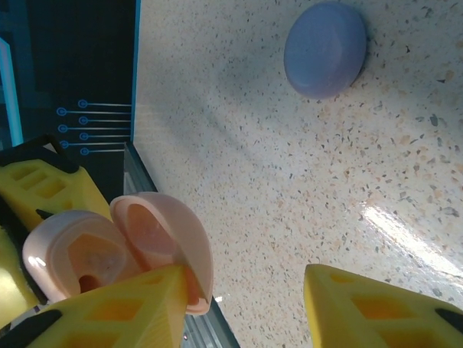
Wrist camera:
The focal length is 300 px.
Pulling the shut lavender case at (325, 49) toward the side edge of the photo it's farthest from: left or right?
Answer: Left
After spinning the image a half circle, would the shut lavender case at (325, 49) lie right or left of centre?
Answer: Left
